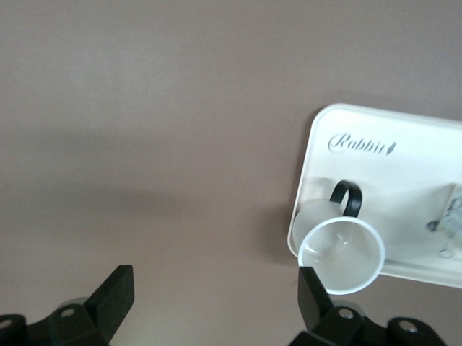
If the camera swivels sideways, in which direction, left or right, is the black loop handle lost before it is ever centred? left
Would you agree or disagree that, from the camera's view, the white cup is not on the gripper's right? disagree
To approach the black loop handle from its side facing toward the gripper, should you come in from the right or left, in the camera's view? left
